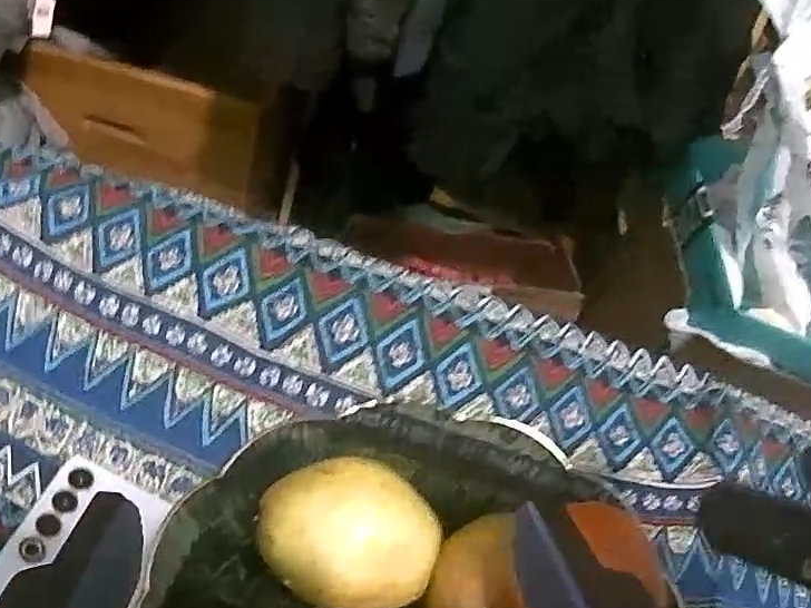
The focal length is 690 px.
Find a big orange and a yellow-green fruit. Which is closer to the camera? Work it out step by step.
Big orange: pixel (618, 543), depth ≈ 22.5 cm
Yellow-green fruit: pixel (345, 538), depth ≈ 26.8 cm
Depths: 22.5 < 26.8
Answer: big orange
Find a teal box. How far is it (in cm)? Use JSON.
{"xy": [808, 298], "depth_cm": 56.6}
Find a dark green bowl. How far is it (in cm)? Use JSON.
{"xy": [396, 429], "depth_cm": 33.4}
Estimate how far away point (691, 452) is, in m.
0.368
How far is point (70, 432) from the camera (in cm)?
32.9
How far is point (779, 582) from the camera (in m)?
0.323
